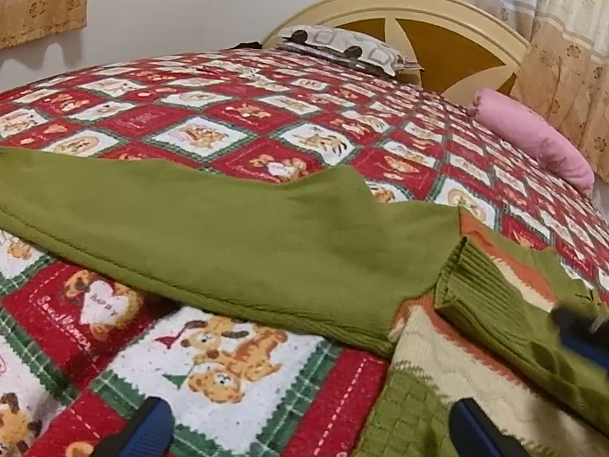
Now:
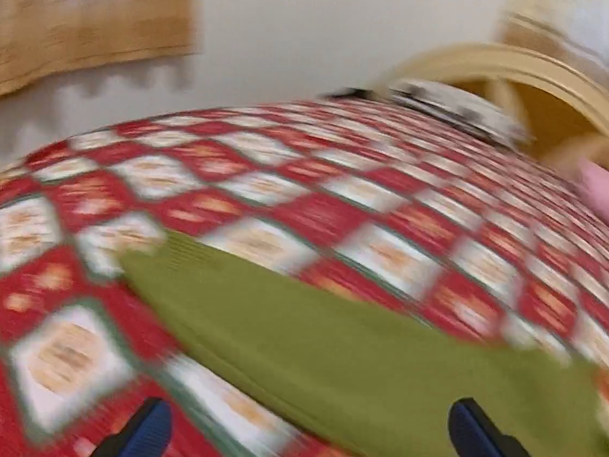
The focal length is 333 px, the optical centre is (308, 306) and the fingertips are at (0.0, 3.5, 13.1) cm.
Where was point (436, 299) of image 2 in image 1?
[239, 159]
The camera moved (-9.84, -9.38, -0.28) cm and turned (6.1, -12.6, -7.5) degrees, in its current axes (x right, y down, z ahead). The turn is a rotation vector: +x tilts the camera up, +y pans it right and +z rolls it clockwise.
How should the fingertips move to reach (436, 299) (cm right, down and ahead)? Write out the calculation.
In image 1: (239, 159)
Lens distortion: too large to triangulate
Depth by eye ≈ 27.7 cm
Right of the camera ≈ 11.2 cm
Down from the camera ≈ -0.6 cm
From the fingertips = (right, down, depth) - fingertips = (11.2, -0.6, 27.7) - (0.0, 3.5, 13.1) = (11.2, -4.1, 14.6) cm
Would closing now pinch that exact spot? no
